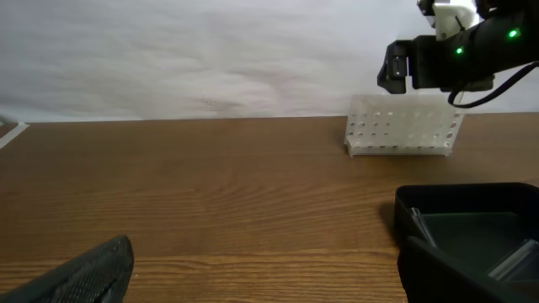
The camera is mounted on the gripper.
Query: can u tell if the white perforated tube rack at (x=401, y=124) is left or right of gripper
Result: right
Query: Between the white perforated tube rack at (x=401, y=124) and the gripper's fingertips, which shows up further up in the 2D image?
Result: the white perforated tube rack at (x=401, y=124)
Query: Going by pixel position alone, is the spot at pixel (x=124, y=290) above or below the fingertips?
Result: below
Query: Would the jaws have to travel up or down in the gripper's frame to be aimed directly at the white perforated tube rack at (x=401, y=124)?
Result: down
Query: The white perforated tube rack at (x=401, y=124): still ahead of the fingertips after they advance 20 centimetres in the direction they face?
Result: yes
